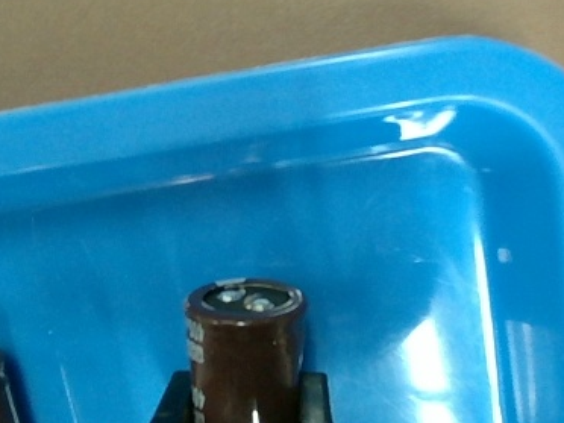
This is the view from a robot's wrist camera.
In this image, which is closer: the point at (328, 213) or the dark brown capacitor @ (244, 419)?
the dark brown capacitor @ (244, 419)
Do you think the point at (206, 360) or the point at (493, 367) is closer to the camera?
the point at (206, 360)
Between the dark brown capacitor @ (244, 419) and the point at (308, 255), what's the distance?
Estimated: 1.9 in.
